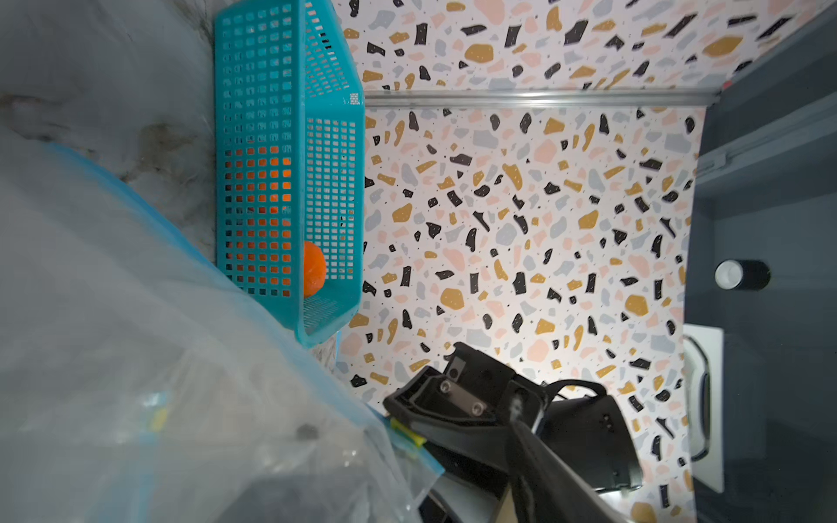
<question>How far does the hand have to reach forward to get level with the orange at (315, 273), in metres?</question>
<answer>The orange at (315, 273): 0.276 m.</answer>
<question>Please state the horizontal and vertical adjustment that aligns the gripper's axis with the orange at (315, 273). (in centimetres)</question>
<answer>You'd move 12.7 cm left and 8.5 cm down.</answer>
